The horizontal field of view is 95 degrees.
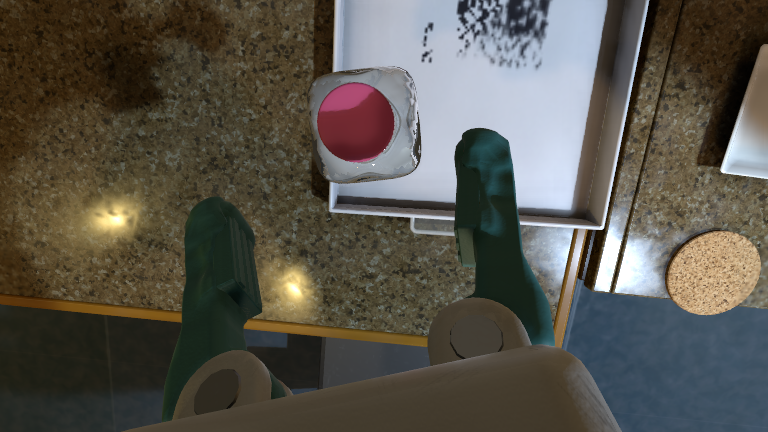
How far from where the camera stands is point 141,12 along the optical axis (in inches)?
12.95

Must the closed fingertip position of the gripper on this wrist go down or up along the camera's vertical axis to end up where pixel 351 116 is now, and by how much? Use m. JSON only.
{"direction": "up", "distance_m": 0.029}

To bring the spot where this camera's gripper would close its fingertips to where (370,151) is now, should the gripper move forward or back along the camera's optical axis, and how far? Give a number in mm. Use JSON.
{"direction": "forward", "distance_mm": 20}

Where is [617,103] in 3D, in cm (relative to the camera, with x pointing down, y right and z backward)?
(-10.0, 20.7, -31.5)

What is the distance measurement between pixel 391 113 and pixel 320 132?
0.095 ft

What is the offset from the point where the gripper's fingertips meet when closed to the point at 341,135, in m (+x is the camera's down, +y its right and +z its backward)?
(-0.022, -0.005, -0.019)

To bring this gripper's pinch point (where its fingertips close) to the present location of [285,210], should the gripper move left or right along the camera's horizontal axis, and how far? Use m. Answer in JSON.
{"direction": "left", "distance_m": 0.089}

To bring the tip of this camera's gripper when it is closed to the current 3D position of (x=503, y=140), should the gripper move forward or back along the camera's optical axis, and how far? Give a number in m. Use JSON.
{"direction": "back", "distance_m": 0.017}

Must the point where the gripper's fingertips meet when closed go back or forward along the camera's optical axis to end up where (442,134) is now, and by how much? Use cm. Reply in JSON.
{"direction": "forward", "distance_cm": 21.9}

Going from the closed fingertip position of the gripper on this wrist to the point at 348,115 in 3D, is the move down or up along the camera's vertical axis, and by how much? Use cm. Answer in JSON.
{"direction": "up", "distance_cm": 3.0}

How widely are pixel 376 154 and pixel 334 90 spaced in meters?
0.029

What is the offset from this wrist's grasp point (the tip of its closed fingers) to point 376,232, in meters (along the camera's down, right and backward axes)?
(0.027, 0.005, -0.245)

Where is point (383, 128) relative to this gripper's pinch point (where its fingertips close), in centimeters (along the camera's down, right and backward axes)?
(-2.5, 1.2, -1.8)

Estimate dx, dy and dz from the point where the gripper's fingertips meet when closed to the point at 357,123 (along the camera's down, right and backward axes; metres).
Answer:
(-0.027, 0.002, -0.018)

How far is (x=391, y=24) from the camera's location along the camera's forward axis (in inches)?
12.65

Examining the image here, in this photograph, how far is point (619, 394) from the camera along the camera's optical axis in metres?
1.254

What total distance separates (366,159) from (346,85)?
2.9cm

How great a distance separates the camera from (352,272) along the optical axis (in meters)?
0.377

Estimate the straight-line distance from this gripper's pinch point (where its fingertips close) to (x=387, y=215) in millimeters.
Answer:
211

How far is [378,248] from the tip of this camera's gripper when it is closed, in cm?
25.3
